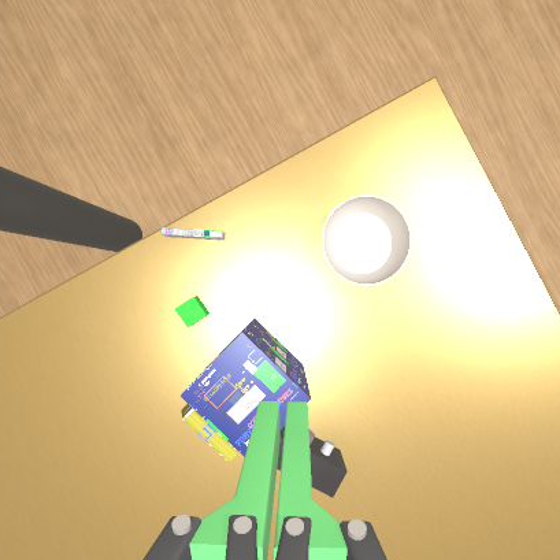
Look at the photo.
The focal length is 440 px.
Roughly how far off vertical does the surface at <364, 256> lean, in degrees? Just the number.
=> 90
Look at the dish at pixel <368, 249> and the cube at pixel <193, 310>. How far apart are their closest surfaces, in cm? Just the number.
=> 11.6
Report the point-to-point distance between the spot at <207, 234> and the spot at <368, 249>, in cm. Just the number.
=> 14.7
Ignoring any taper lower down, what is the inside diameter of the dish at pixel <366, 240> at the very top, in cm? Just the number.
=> 7.5
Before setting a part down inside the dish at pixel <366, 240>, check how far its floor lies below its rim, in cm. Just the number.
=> 2.8
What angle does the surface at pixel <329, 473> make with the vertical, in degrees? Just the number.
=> 89
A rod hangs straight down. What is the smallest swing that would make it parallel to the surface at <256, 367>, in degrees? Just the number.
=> 90
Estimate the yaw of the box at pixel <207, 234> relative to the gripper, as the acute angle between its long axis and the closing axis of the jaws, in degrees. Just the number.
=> 2
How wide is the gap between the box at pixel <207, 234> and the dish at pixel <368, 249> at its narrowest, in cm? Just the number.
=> 8.7
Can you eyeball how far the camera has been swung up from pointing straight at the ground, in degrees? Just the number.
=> 1
